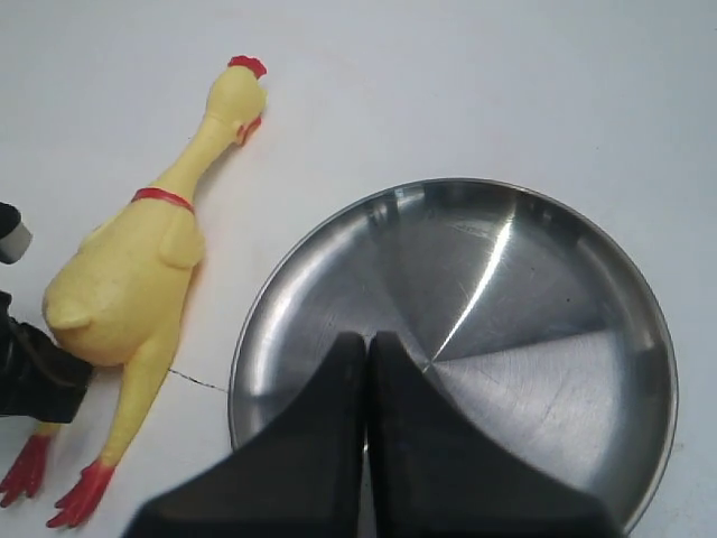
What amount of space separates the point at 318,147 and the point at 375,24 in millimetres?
154

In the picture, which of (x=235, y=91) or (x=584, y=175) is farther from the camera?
(x=235, y=91)

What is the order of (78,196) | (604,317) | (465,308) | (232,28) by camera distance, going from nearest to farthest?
(604,317) → (465,308) → (78,196) → (232,28)

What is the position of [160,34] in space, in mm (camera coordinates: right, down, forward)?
(-229, -247, 646)

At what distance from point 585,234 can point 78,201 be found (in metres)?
0.448

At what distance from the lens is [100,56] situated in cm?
65.9

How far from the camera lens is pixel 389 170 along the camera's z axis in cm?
43.7

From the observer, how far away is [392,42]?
0.516 metres

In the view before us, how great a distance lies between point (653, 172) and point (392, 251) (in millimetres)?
180

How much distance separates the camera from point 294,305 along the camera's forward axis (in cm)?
39.0

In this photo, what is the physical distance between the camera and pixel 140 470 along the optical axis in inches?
14.45

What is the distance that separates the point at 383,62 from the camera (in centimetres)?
50.6

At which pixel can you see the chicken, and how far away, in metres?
(124, 281), 0.362 metres

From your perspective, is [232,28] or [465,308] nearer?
[465,308]

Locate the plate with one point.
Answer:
(560, 291)

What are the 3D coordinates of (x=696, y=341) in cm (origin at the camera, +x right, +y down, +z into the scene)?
(18.6, 5.2, 30.7)

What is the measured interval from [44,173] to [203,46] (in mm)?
212

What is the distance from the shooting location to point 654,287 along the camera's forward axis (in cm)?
32.9

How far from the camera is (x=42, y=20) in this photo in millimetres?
756
